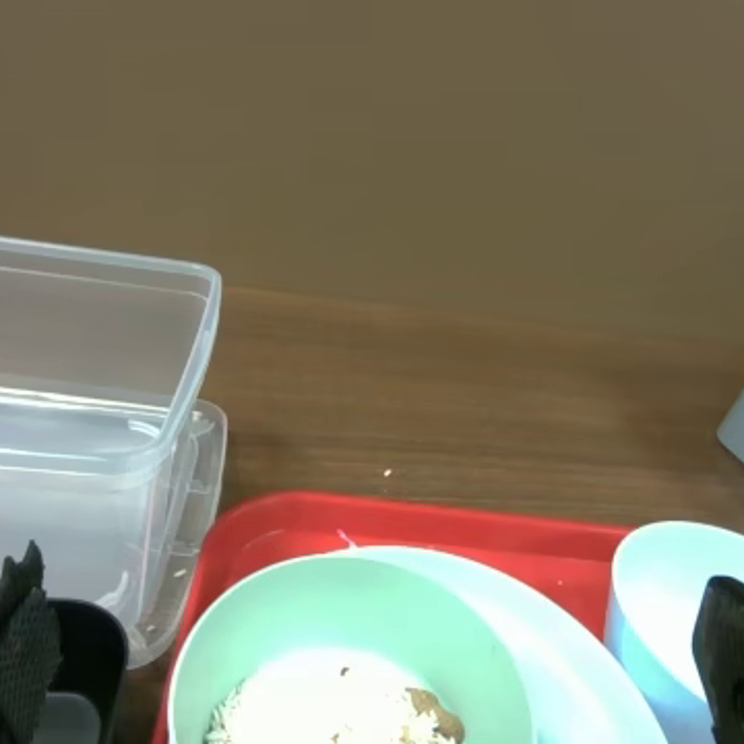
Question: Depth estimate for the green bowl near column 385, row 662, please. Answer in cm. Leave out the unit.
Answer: 28.4

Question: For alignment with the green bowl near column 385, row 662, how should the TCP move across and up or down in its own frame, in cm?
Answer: right 0.5; down 16.3

